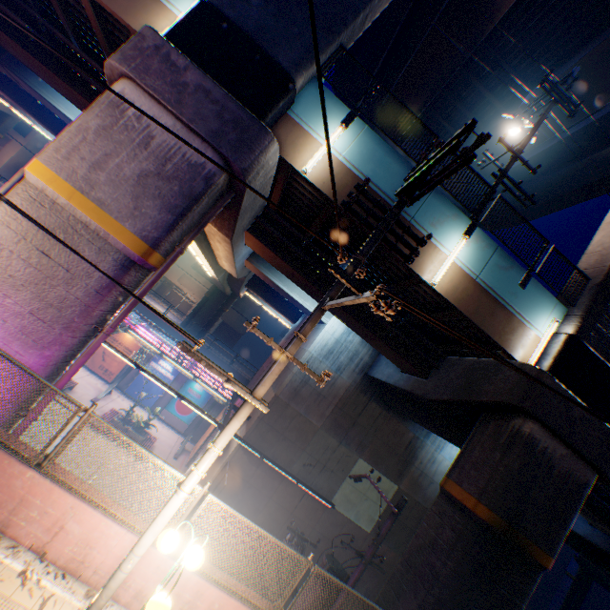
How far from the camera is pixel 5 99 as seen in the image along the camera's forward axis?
98.2 ft

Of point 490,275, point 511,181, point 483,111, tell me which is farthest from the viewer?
point 483,111

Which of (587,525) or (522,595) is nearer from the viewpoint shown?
(522,595)

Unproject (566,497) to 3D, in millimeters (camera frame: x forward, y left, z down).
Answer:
(8867, -7606, 5584)

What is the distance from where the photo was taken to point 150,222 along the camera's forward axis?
7133mm

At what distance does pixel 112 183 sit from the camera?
277 inches

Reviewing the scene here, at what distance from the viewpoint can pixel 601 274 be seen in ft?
32.6

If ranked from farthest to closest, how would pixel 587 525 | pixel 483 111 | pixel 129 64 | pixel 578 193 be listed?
1. pixel 483 111
2. pixel 578 193
3. pixel 587 525
4. pixel 129 64

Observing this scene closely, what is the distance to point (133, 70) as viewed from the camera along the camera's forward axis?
718 centimetres

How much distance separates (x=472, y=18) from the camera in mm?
15648

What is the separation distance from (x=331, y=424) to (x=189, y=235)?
13.5 meters

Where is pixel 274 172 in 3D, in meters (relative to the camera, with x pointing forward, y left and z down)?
(9.31, 0.95, -4.03)

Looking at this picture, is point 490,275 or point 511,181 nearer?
point 490,275

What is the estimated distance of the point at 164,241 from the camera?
735 cm

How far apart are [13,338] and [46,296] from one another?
3.52 ft

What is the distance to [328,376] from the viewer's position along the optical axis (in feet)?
18.0

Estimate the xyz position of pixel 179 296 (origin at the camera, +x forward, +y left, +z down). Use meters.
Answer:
(49.12, 20.19, -1.30)

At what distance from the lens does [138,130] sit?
23.6 feet

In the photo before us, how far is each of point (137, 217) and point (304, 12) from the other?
713cm

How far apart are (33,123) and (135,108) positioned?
4001 centimetres

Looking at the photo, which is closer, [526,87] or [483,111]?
[526,87]

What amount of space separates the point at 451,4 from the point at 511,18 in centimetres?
325

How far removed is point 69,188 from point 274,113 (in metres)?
5.24
